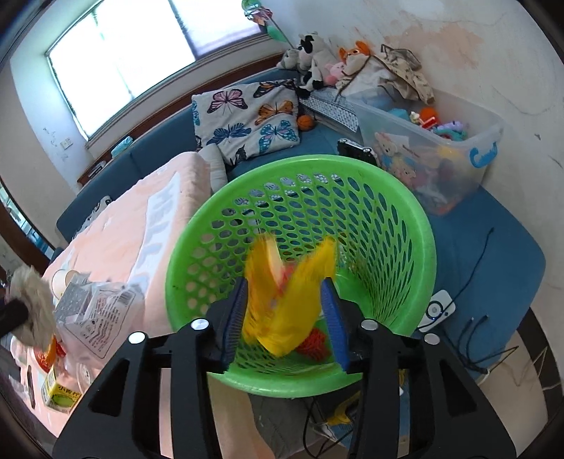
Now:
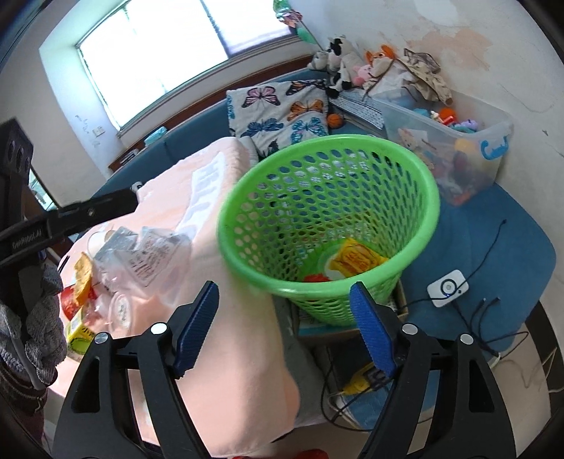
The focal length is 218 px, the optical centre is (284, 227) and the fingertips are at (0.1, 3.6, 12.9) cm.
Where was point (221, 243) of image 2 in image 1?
[169, 311]
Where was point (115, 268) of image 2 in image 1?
[69, 340]
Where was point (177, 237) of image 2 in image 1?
[129, 293]
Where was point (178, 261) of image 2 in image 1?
[132, 322]
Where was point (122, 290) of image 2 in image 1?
[82, 361]
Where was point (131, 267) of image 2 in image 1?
[84, 338]
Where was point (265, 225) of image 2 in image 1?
[225, 268]
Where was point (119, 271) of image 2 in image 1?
[74, 343]
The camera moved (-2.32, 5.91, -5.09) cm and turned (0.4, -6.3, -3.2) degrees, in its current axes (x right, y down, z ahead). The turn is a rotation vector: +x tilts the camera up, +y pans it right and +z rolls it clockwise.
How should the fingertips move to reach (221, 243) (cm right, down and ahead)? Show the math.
Match in image 1: (169, 311)
Lens distortion: too large to triangulate
Estimated depth ≈ 24.3 cm
Right of the camera ≈ -7.2 cm
Down from the camera ≈ 1.8 cm
Offset = (right, down, depth) − fingertips = (-7.2, 1.8, 24.3) − (0.1, 3.6, 12.9) = (-7.3, -1.8, 11.4) cm
Between the fingers? no
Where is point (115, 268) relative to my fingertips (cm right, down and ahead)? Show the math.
Match in image 1: (69, 340)
Lens distortion: too large to triangulate
Estimated depth ≈ 18.8 cm
Right of the camera ≈ -19.1 cm
Down from the camera ≈ 4.6 cm
Offset = (right, down, depth) − fingertips = (-19.1, 4.6, 18.8) − (0.1, 3.6, 12.9) = (-19.2, 1.0, 5.9) cm
Between the fingers? no
